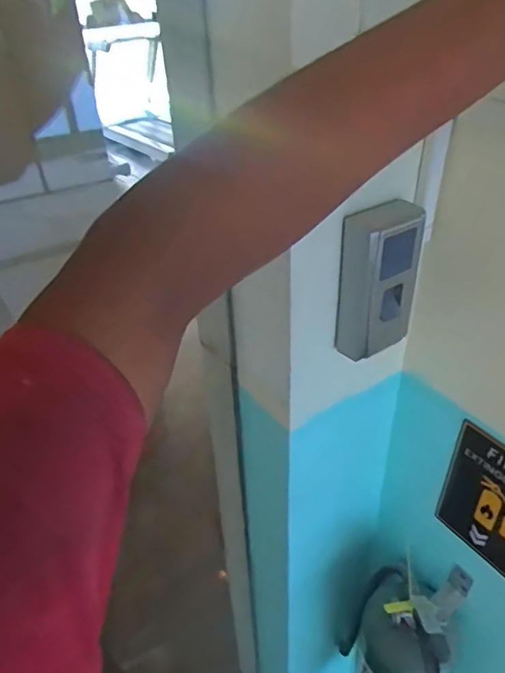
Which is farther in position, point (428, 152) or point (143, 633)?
point (143, 633)

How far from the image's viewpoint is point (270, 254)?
0.823 feet

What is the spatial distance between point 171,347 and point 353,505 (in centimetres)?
64.5

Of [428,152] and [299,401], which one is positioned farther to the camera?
[299,401]

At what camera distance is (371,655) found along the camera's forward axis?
28.01 inches

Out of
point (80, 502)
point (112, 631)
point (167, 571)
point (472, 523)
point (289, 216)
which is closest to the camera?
point (80, 502)

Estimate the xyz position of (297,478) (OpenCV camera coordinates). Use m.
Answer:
(0.062, 0.194, 0.688)

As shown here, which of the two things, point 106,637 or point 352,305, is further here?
point 106,637

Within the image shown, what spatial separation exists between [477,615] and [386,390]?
2.653 ft

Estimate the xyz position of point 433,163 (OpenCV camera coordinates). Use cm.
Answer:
(17.0, -16.3, 47.6)

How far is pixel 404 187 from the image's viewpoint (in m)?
0.482

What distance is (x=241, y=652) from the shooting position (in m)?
1.137

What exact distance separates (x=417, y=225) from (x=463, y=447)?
0.287 meters

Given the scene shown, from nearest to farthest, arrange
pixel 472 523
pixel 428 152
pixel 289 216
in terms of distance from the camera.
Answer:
1. pixel 289 216
2. pixel 428 152
3. pixel 472 523

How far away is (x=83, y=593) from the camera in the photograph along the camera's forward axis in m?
0.198

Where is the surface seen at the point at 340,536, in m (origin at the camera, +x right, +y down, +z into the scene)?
(0.146, 0.331, 0.833)

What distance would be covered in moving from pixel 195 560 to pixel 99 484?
161.6cm

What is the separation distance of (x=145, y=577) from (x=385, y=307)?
1.544 m

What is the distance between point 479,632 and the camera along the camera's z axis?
1.124 meters

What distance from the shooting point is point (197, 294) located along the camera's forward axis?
0.790ft

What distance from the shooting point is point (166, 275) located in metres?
0.229

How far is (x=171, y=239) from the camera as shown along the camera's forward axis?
0.749ft

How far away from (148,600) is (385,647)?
1.125 meters
